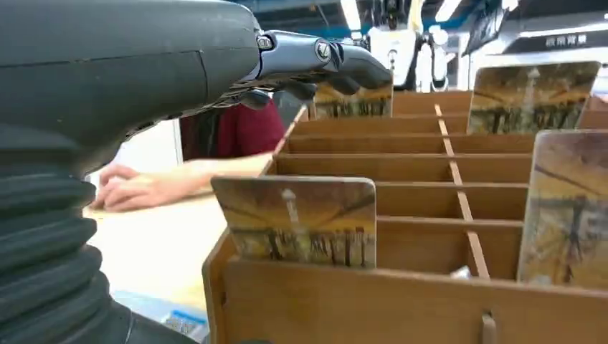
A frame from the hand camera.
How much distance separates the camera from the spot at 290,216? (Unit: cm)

Around 10.5 centimetres.

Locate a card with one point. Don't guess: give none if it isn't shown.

297,221

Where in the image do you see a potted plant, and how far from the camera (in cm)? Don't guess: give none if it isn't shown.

none

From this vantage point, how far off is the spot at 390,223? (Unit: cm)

Around 12.6 centimetres.

